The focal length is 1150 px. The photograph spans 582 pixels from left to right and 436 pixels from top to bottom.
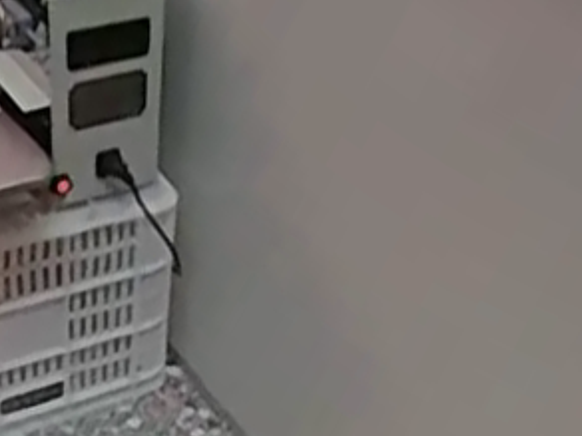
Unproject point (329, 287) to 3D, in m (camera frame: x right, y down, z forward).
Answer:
(0.041, 0.074, 1.220)

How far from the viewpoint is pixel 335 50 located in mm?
965

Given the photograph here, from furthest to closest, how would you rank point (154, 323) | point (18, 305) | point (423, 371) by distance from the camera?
point (154, 323) → point (18, 305) → point (423, 371)

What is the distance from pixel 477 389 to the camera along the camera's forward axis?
119.9 centimetres

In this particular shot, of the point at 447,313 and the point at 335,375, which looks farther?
the point at 335,375

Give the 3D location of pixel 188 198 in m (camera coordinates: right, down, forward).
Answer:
(-0.124, -0.024, 1.386)

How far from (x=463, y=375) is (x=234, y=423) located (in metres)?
0.431

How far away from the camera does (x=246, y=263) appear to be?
134.0 centimetres

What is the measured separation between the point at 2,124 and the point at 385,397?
1.702 feet

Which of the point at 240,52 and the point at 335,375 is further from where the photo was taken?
the point at 335,375

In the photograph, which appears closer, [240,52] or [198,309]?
[240,52]

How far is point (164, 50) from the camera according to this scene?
1320mm

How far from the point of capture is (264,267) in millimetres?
1309

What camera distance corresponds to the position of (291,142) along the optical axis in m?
1.130

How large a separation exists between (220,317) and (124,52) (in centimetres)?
35.8

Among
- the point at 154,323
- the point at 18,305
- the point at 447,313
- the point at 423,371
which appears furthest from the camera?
the point at 154,323

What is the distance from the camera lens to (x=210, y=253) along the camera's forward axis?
1.391m

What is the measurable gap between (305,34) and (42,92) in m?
0.316

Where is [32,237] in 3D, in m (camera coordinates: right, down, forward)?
(-0.304, 0.023, 1.340)

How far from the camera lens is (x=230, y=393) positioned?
1.506 meters

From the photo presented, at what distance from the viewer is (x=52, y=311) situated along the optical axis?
1.385 metres

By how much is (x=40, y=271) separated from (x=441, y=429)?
19.78 inches

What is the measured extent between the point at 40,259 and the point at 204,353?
0.268 m
